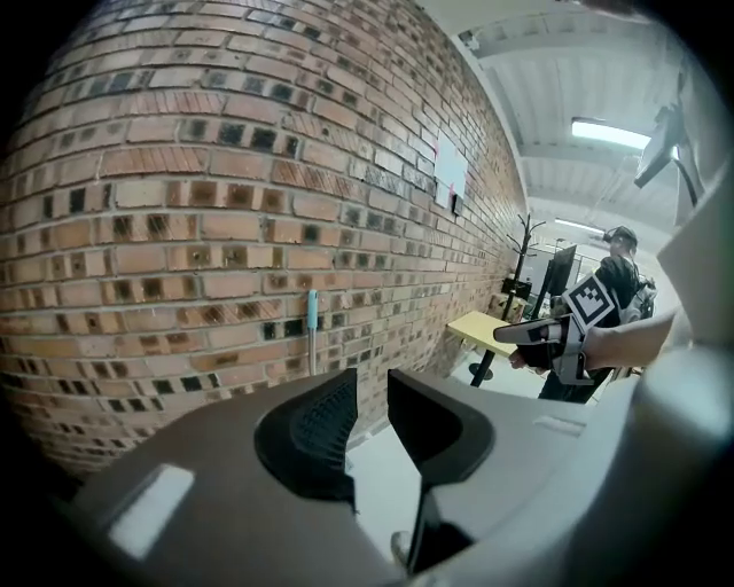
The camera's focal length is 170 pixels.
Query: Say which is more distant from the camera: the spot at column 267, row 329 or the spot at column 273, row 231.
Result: the spot at column 267, row 329
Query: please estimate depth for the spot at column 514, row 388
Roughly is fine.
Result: 1498 millimetres
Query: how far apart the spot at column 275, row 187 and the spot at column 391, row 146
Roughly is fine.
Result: 363 millimetres
